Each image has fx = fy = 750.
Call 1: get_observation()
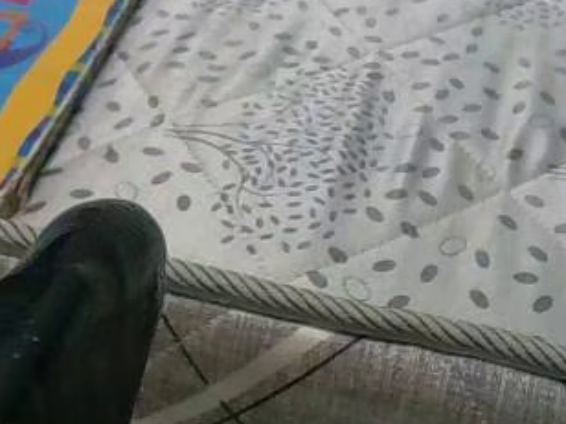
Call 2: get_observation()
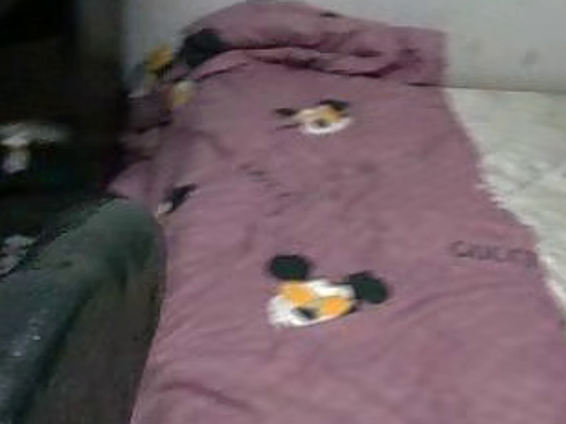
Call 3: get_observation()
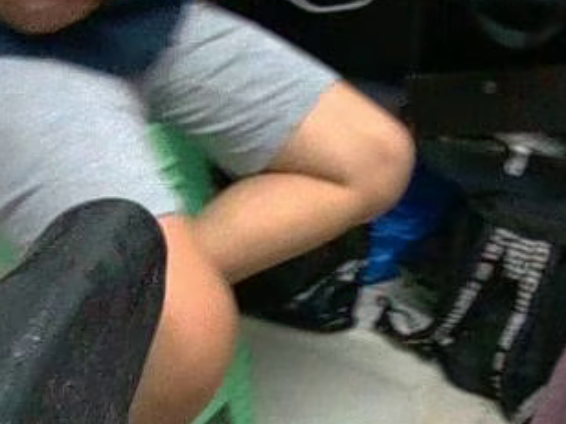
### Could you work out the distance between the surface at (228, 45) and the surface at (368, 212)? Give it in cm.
Around 25.6 cm, point to point.

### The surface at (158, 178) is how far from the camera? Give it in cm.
I'd estimate 72.1 cm.

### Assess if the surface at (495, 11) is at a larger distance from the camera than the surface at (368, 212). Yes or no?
Yes.

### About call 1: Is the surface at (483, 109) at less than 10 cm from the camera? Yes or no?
No.

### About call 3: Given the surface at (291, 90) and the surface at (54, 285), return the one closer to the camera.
It's the surface at (54, 285).

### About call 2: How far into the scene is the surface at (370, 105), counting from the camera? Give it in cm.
Somewhere near 118.6 cm.

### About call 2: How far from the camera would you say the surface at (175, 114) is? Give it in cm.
Maybe 122.8 cm.

